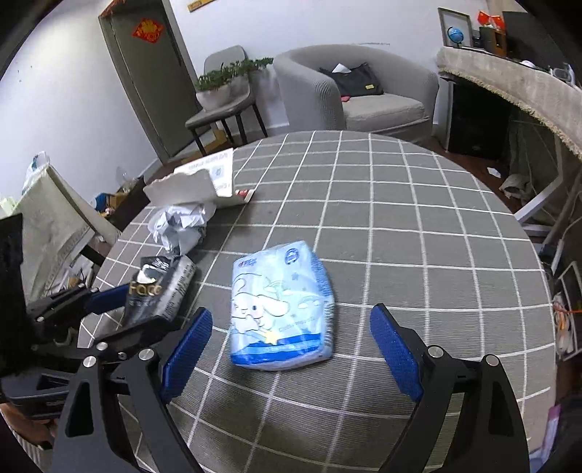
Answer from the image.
Suppose the photo fades out column by column, beginning on the left. Is the grey checked cloth at pixel (403,229) gone before the middle of the picture? Answer: No
With the camera turning rightward, would whatever is at the centre of the current view leave the shot earlier or later than the grey checked cloth at pixel (403,229)? Answer: Earlier
